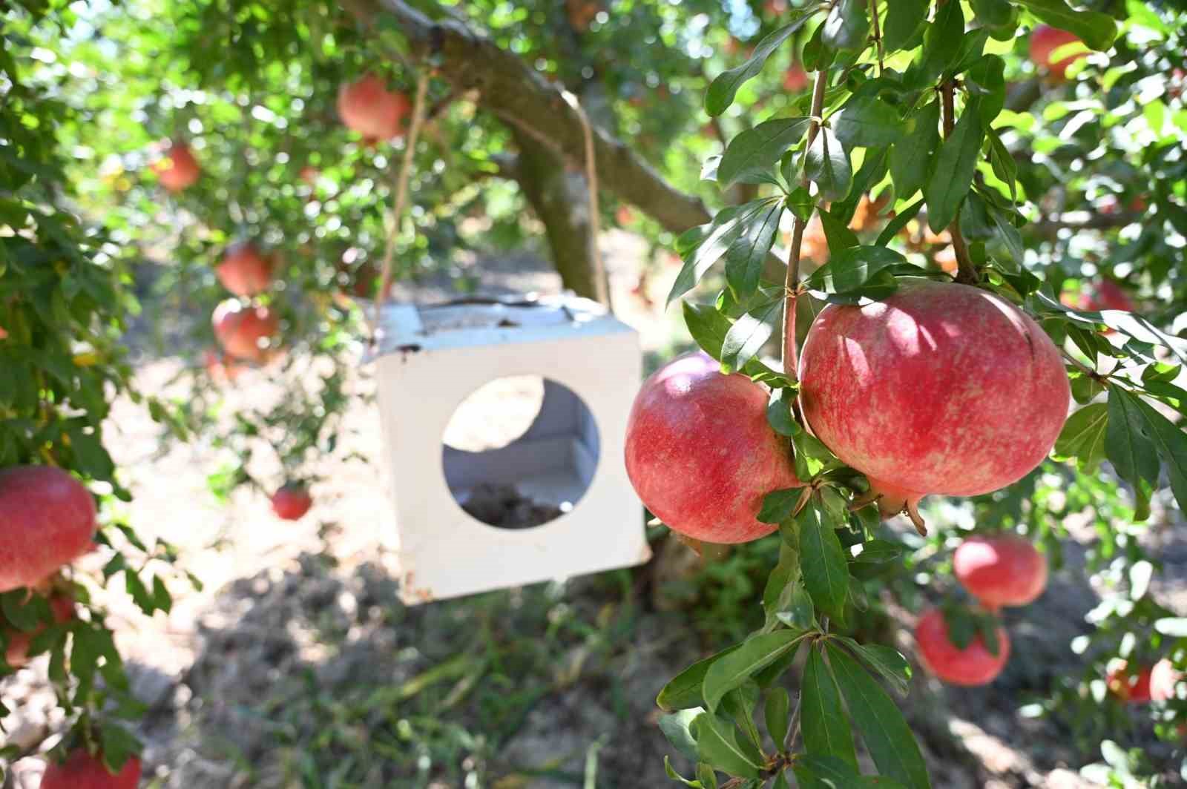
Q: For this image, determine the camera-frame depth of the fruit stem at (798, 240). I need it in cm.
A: Close to 42.8cm.
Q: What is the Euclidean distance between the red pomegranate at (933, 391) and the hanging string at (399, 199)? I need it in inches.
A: Somewhere around 18.6in.
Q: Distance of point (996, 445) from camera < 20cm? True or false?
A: false
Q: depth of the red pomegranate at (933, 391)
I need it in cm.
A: 39.4cm from the camera.
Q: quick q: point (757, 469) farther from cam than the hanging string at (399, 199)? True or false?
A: false
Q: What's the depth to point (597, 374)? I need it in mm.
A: Depth: 795mm.
